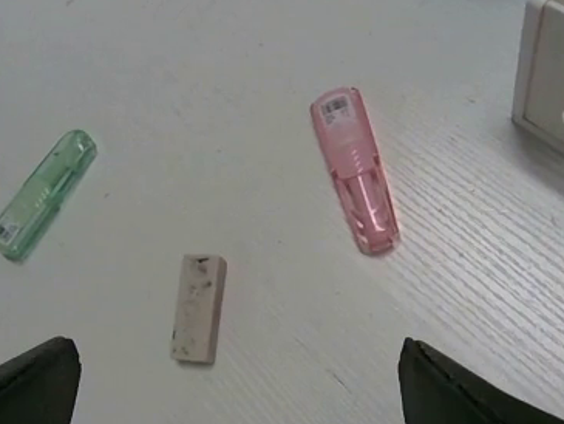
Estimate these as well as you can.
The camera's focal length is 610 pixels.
In this image, the depth of the pink translucent plastic case is roughly 297 millimetres.
The pink translucent plastic case is roughly 24 millimetres across.
